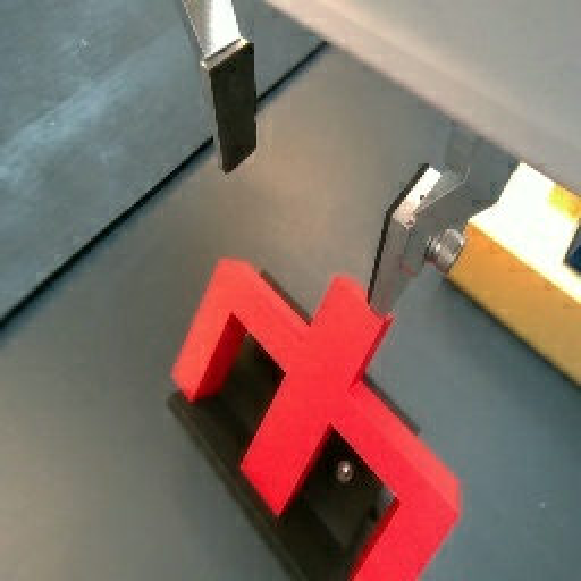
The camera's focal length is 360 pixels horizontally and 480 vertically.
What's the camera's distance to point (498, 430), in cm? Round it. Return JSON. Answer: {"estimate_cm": 24}
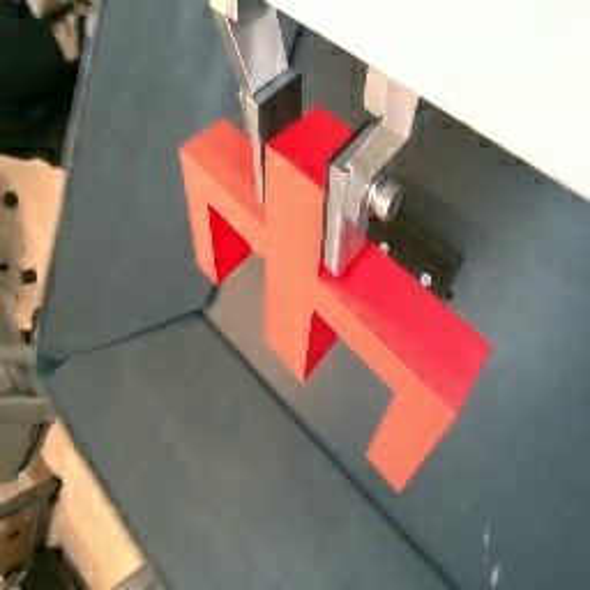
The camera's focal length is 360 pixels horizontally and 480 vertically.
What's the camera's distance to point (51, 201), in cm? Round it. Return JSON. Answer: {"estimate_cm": 234}
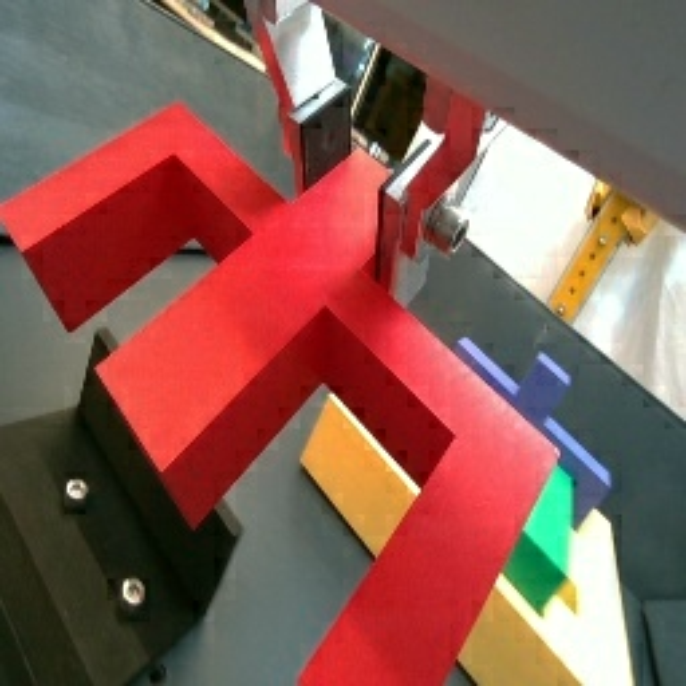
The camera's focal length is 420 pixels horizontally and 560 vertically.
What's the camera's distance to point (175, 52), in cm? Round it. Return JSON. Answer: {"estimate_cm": 47}
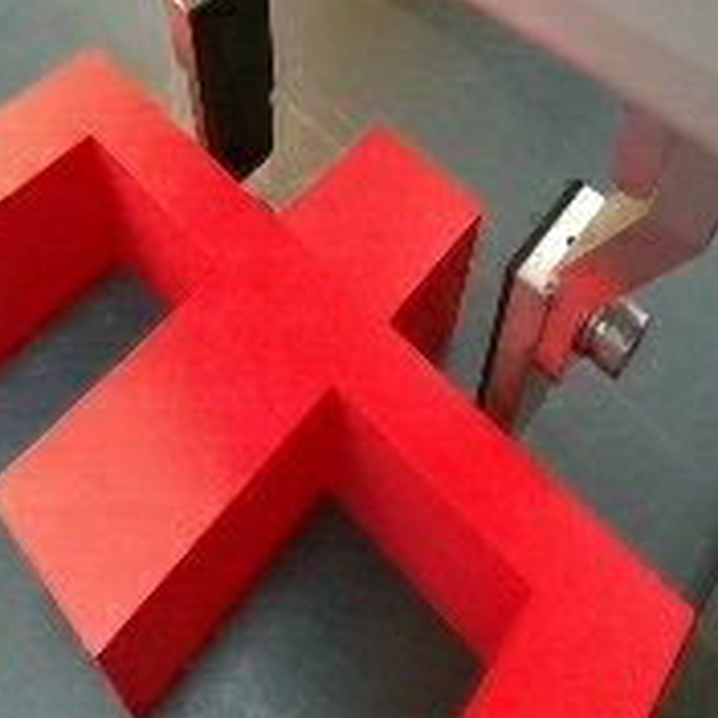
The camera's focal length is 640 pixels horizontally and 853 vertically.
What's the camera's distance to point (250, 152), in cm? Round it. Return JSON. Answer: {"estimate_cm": 17}
